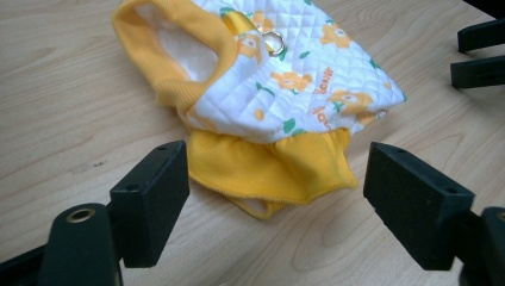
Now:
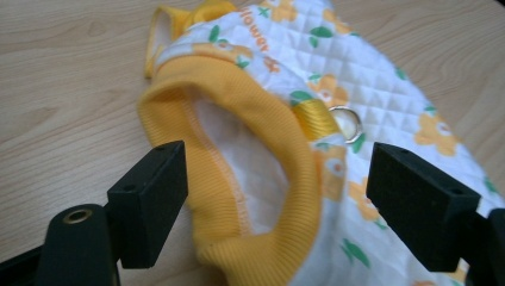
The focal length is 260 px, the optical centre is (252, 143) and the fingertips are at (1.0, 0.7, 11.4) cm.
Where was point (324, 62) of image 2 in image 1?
[253, 2]
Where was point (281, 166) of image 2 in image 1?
[215, 53]
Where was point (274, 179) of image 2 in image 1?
[212, 65]
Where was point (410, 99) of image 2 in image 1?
[315, 16]
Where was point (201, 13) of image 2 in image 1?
out of view
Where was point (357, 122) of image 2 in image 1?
[282, 40]
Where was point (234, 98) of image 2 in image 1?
[180, 14]
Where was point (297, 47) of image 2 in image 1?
out of view
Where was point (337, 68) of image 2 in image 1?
[263, 4]
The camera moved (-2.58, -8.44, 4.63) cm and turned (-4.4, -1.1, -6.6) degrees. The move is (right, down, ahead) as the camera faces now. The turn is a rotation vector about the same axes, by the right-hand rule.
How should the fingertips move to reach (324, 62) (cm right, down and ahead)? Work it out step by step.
Match in image 1: (253, 2)
Lens distortion: small
Without the rotation = (253, 2) rotated by (4.4, 1.1, 6.6) degrees = (276, -24)
Disparity in y = -24 - 62 = -86 px
Pixels from centre = -24 - 143 = -167 px
Depth = (focal length * move down - pixels from centre * move ahead) / disparity = (260 * (-8.44) - (-167) * 4.63) / (-86) = (-2194.4 - (-773.21)) / (-86) = -1421.19 / (-86) = 16.5 cm
Right of the camera = (x - centre x) * depth / focal length = (324 - 252) * 16.5 / 260 = 4.6 cm
Down from the camera = (y - centre y) * depth / focal length = (62 - 143) * 16.5 / 260 = -5.1 cm
Offset = (right, down, depth) - fingertips = (4.6, -5.1, 16.5) - (1.0, 0.7, 11.4) = (3.6, -5.8, 5.1) cm
Would the fingertips close on that exact spot? no
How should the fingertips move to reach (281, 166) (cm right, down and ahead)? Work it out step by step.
Match in image 1: (215, 53)
Lens distortion: small
Without the rotation = (215, 53) rotated by (4.4, 1.1, 6.6) degrees = (231, 27)
Disparity in y = 27 - 166 = -139 px
Pixels from centre = 27 - 143 = -116 px
Depth = (focal length * move down - pixels from centre * move ahead) / disparity = (260 * (-8.44) - (-116) * 4.63) / (-139) = (-2194.4 - (-537.08)) / (-139) = -1657.32 / (-139) = 11.9 cm
Right of the camera = (x - centre x) * depth / focal length = (281 - 252) * 11.9 / 260 = 1.3 cm
Down from the camera = (y - centre y) * depth / focal length = (166 - 143) * 11.9 / 260 = 1.1 cm
Offset = (right, down, depth) - fingertips = (1.3, 1.1, 11.9) - (1.0, 0.7, 11.4) = (0.3, 0.4, 0.5) cm
Would the fingertips close on that exact spot? yes
